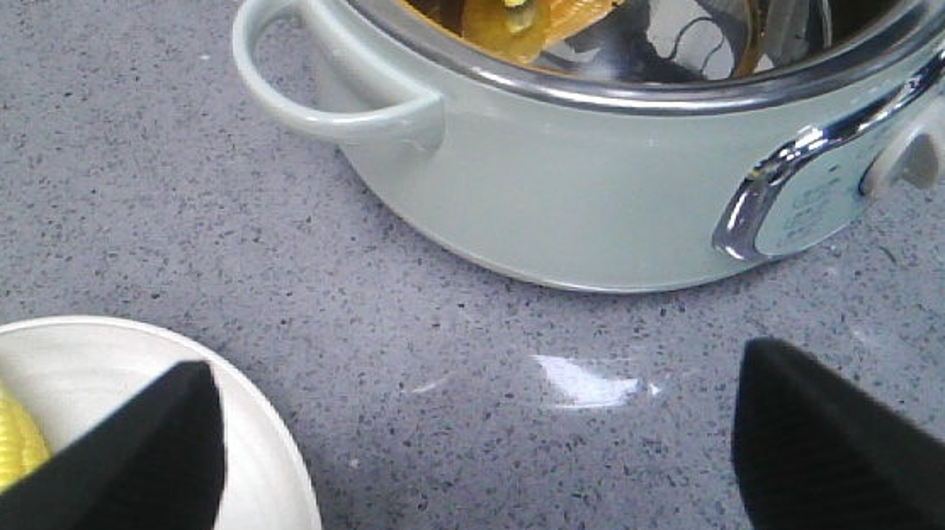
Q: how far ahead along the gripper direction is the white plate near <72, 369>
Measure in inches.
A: The axial distance from the jaws to the white plate near <72, 369> is 6.5 in.
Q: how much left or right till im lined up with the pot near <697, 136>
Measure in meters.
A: Centering the tool tip on the pot near <697, 136> calls for a sideways translation of 0.062 m to the right.
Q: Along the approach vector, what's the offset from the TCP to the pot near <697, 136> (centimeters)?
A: The pot near <697, 136> lies ahead of the gripper tips, along the gripper axis, by 12.0 cm.
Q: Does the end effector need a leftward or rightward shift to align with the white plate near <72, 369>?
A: With the gripper as reference, the white plate near <72, 369> sits to the left.
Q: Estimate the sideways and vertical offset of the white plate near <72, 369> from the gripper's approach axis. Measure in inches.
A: In the gripper's frame, pointing the fingers straight at the white plate near <72, 369> calls for a shift of 5.7 in to the left and 4.0 in down.
